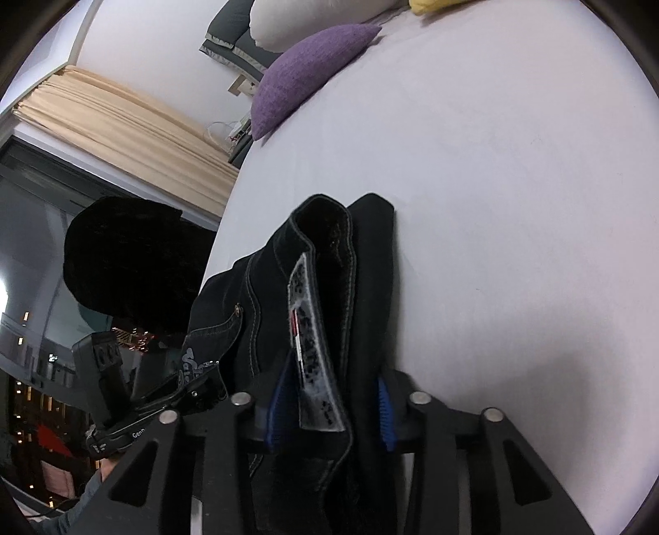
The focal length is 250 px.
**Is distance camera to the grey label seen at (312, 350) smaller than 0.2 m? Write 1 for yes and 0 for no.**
1

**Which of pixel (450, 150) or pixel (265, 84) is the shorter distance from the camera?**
pixel (450, 150)

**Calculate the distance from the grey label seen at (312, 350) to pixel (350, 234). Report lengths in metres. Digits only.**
0.064

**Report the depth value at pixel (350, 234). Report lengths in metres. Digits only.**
0.134

